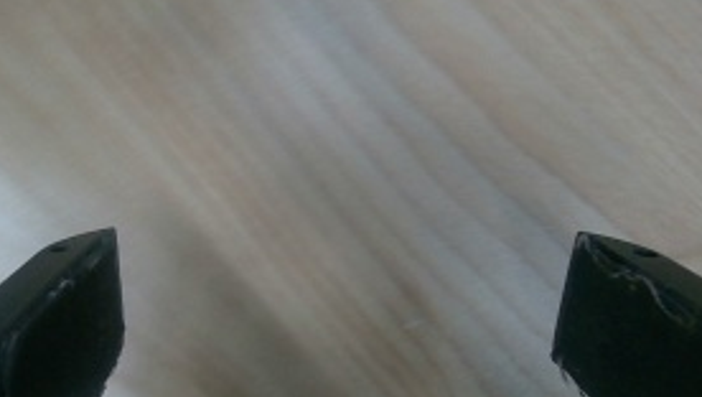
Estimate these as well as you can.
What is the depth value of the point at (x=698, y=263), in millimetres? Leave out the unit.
144

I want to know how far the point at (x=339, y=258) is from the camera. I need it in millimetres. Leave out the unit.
130

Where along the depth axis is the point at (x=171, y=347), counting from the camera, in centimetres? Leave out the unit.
11.9

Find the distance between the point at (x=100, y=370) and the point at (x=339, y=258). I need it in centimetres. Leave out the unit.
6.2

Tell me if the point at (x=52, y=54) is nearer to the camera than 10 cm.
no

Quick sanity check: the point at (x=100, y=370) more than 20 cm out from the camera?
no

